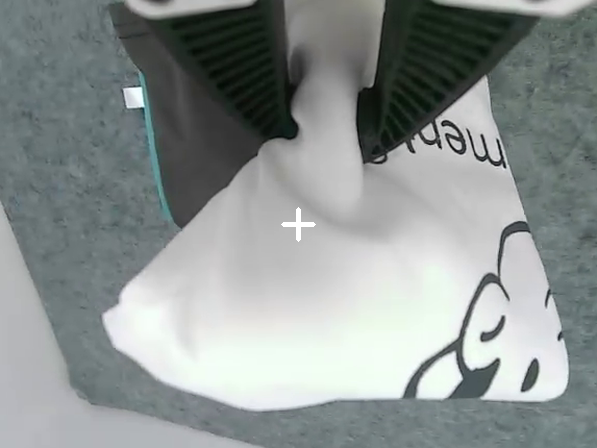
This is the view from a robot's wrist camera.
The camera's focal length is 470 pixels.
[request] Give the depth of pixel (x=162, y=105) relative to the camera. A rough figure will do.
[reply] 30 cm
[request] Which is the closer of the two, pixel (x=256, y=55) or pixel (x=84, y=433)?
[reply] pixel (x=256, y=55)
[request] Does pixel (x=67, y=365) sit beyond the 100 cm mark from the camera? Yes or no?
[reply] no
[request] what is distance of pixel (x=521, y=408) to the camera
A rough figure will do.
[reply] 34 cm
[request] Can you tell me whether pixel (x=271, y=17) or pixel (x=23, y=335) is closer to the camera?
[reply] pixel (x=271, y=17)
